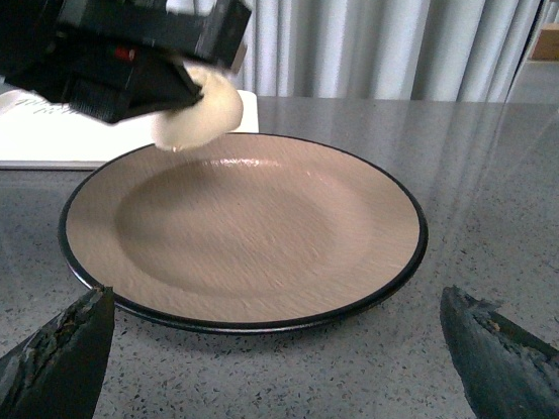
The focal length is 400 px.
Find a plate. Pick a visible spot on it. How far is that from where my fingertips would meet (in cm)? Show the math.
Where the fingertips would meet: at (267, 298), depth ≈ 10.0 cm
Plate: at (243, 233), depth ≈ 28.4 cm
Forward = object depth − fingertip depth = 28.4 − 10.0 = 18.4 cm
Right of the fingertips ≈ -0.3 cm
Down from the fingertips ≈ -0.4 cm
Straight-line distance = √(forward² + right² + down²) = √(18.4² + (-0.3)² + (-0.4)²) = 18.4 cm
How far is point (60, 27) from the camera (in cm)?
15.9
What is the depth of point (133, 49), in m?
0.17
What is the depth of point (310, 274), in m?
0.24
